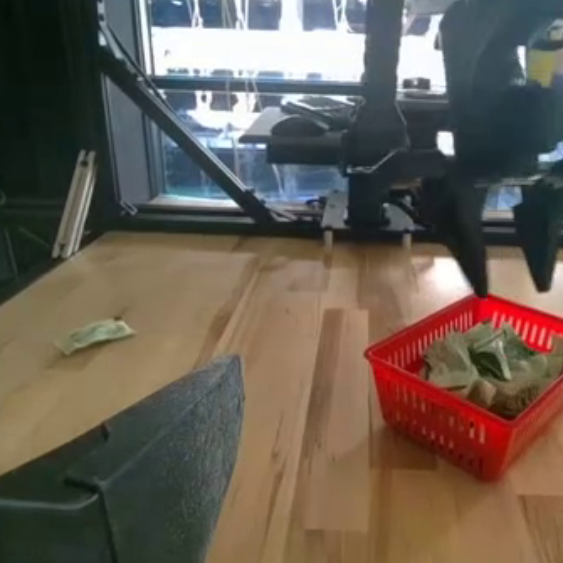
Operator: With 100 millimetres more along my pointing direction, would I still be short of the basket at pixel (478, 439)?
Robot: yes
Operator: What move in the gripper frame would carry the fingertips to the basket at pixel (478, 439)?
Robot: Move 2.2 inches right, 5.5 inches down and 6.7 inches forward.
